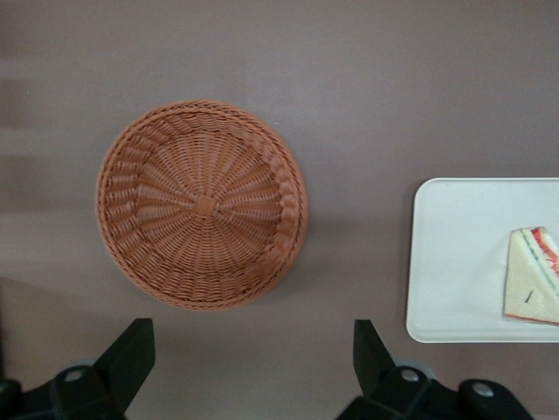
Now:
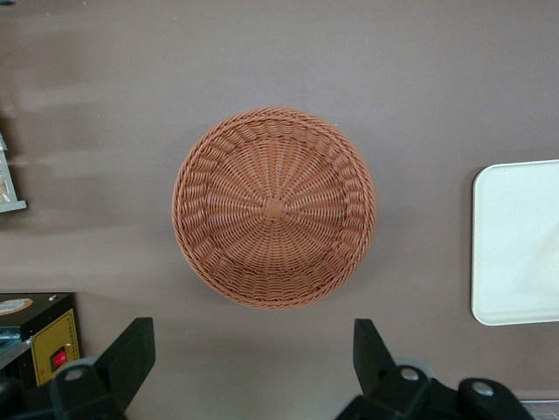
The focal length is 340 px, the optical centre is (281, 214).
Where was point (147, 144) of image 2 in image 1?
[79, 129]
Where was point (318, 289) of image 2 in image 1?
[244, 292]
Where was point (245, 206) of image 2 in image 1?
[176, 201]
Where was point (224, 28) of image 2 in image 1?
[165, 14]
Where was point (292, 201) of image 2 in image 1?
[224, 200]
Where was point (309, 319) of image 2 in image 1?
[239, 323]
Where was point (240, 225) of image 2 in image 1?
[171, 220]
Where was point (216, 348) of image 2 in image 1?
hidden
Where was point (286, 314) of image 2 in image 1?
[216, 316]
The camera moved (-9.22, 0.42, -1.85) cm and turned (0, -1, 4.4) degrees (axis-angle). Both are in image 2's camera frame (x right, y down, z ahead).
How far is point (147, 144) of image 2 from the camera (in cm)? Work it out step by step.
Match in image 1: (79, 129)
Lens distortion: small
Without the rotation = (79, 129) rotated by (0, 1, -4.4) degrees = (81, 145)
Shift in x = 81 - 147 = -66 px
Pixels from centre = 81 - 281 = -200 px
Depth = (focal length * move right - pixels from centre * move ahead) / shift = (340 * (-9.22) - (-200) * (-1.85)) / (-66) = (-3134.8 - 370) / (-66) = -3504.8 / (-66) = 53.1 cm
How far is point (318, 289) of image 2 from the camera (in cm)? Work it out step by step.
Match in image 1: (244, 292)
Lens distortion: small
Without the rotation = (244, 292) rotated by (0, 1, -4.4) degrees = (256, 294)
Shift in x = 256 - 318 = -62 px
Pixels from centre = 256 - 281 = -25 px
Depth = (focal length * move right - pixels from centre * move ahead) / shift = (340 * (-9.22) - (-25) * (-1.85)) / (-62) = (-3134.8 - 46.25) / (-62) = -3181.05 / (-62) = 51.3 cm
